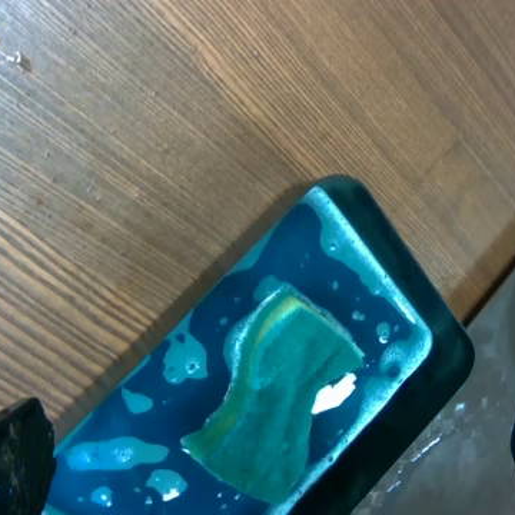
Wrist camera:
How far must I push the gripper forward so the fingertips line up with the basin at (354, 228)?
About 0.206 metres
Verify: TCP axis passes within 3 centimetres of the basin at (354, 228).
No
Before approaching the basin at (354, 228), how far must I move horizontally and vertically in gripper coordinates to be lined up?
0.046 metres to the right, then 0.042 metres down
